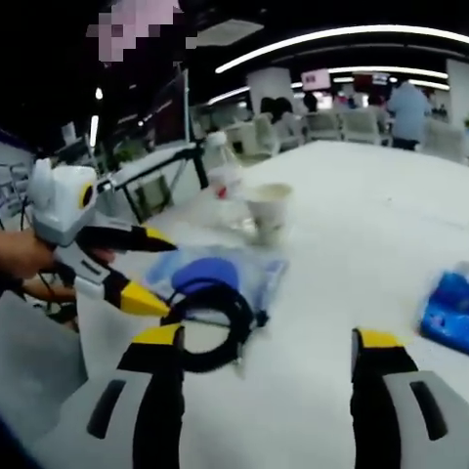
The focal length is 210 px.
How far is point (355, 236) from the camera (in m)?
0.306
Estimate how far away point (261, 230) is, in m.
0.309
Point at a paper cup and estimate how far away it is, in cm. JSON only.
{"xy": [271, 202], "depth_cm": 27.2}
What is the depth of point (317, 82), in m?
2.596
